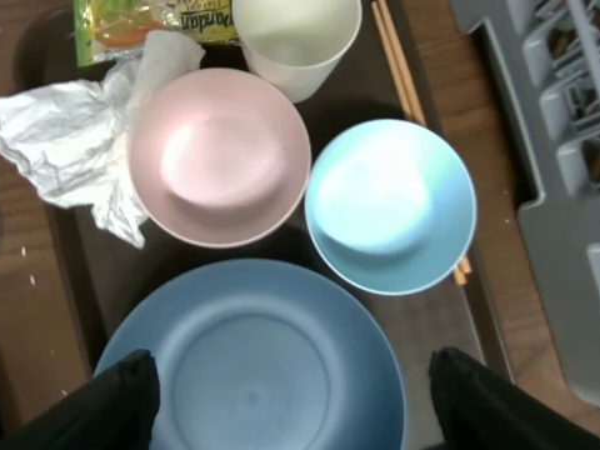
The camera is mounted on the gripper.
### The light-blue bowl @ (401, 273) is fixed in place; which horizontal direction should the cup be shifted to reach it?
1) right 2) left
1)

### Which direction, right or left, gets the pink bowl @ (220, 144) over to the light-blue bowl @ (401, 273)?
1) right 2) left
1)

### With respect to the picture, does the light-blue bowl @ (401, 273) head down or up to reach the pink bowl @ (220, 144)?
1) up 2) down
1)

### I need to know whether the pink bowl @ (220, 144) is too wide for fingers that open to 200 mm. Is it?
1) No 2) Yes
1)

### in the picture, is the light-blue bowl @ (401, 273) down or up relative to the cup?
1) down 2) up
1)

